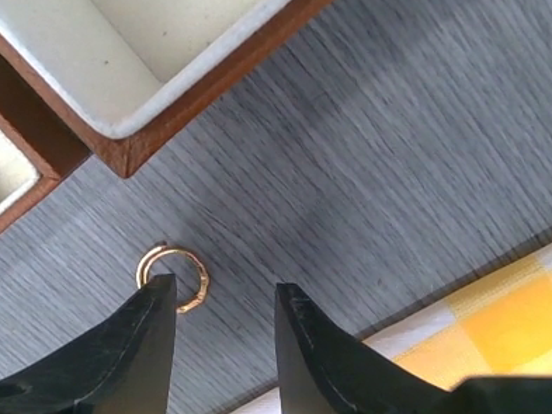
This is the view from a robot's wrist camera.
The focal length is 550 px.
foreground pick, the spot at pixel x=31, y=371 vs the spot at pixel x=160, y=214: The spot at pixel x=31, y=371.
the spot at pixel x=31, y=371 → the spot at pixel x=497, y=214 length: 4.9 inches.
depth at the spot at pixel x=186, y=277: 6.2 inches.
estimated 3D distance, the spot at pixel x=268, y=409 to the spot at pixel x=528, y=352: 3.0 inches.
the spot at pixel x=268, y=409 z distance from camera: 6.5 inches.
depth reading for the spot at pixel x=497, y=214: 6.1 inches.
